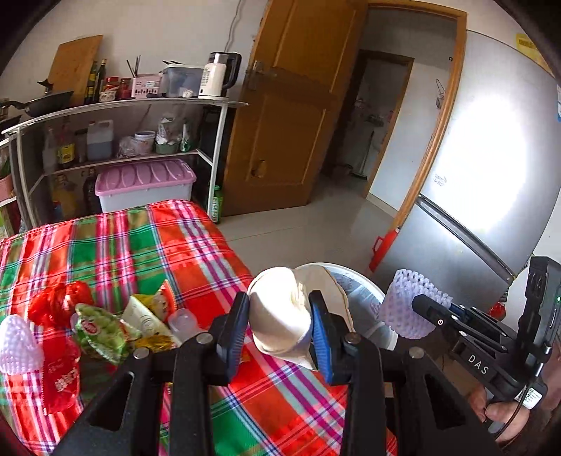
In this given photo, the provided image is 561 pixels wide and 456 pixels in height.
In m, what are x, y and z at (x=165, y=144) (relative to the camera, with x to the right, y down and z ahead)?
(-0.609, -0.529, 0.976)

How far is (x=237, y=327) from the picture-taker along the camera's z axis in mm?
88

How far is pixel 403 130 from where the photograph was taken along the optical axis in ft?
6.159

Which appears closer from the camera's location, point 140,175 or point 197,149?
point 140,175

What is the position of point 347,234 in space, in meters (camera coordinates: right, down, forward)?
(0.537, -0.051, 1.596)

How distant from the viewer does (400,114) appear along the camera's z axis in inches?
72.31

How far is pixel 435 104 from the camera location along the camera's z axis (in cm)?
148.0

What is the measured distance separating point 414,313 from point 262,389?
6.48 inches

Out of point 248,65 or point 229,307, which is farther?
point 248,65

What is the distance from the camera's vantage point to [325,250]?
1343 millimetres

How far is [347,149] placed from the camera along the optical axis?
2979 millimetres

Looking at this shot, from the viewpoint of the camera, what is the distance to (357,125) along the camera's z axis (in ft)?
9.236

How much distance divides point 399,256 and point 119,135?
1518mm

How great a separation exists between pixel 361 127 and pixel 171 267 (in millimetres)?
3535

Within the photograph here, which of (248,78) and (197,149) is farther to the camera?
(197,149)

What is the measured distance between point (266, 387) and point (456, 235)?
69.4 cm

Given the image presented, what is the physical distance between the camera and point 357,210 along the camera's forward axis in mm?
2068
